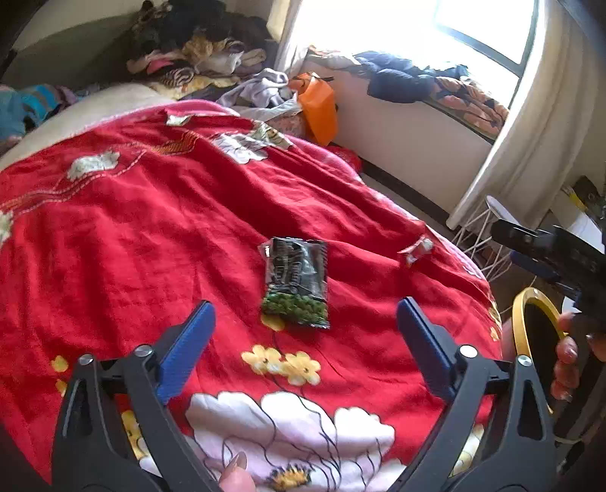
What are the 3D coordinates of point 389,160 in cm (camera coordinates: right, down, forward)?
(57.7, -54.2, 142.9)

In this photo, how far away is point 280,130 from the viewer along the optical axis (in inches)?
47.95

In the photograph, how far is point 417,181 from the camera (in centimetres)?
137.5

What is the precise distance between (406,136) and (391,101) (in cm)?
23.7

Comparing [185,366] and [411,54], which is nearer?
[185,366]

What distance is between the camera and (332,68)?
4.246 ft

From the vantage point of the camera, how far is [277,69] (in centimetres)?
135.2

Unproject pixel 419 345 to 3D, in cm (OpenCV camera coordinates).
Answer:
(4.8, 4.3, 8.1)

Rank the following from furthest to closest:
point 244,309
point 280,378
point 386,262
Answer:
point 386,262, point 244,309, point 280,378

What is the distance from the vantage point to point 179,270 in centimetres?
16.5

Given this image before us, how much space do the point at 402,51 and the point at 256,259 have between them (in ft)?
5.74

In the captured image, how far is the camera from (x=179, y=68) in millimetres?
990

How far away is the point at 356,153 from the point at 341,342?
5.205 ft

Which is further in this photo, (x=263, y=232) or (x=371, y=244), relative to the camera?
(x=371, y=244)

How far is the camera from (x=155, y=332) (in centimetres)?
12.2

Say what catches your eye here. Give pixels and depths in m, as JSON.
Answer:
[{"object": "red blanket", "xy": [159, 227], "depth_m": 0.187}, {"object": "dark snack packet", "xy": [297, 282], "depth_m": 0.172}]

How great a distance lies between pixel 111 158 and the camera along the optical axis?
25.7 cm

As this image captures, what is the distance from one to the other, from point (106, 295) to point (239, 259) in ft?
0.38
